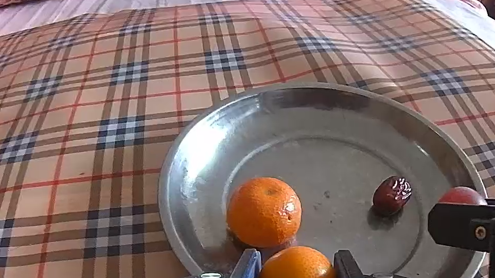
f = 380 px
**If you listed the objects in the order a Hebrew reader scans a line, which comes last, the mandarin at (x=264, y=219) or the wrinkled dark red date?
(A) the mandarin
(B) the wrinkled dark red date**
(A)

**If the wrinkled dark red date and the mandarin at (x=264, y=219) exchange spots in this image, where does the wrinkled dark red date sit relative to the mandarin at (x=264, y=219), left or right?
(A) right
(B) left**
(B)

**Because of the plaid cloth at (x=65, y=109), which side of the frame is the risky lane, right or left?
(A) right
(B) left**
(B)

